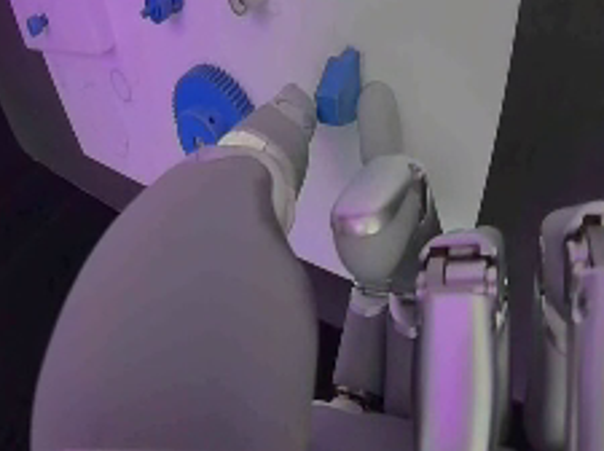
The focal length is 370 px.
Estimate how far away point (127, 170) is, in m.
0.323
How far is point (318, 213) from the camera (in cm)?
22.6
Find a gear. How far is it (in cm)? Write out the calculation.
Location: (210, 108)
Opposite edges: (175, 128), (234, 81)
Apparent size = sqrt((234 - 175)^2 + (128 - 81)^2) = 75 px
Physical size: about 4.2 cm
Depth = focal length * physical size / apparent size = 370 * 4.2 / 75 = 20.7 cm
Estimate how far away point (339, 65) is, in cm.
14.9
